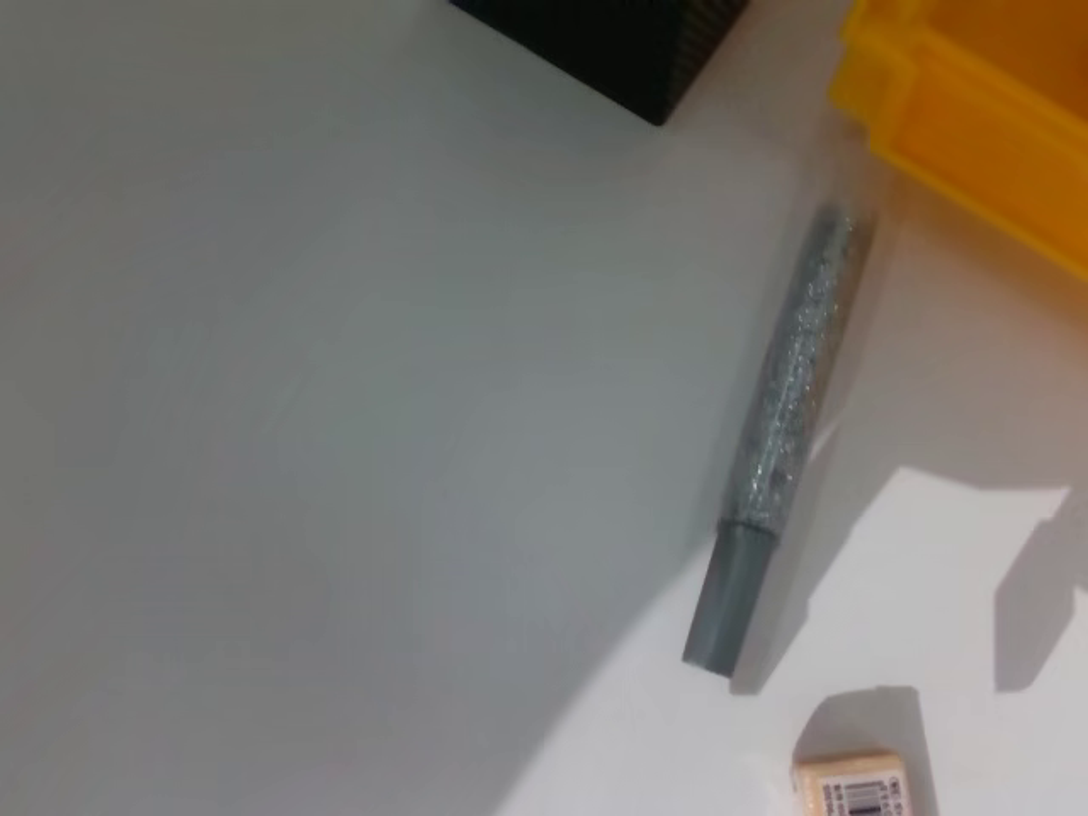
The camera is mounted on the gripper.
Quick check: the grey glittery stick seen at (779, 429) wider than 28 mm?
No
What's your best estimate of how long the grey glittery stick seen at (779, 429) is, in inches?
I make the grey glittery stick seen at (779, 429) about 4.5 in.
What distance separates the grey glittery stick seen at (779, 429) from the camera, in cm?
About 23.0 cm.
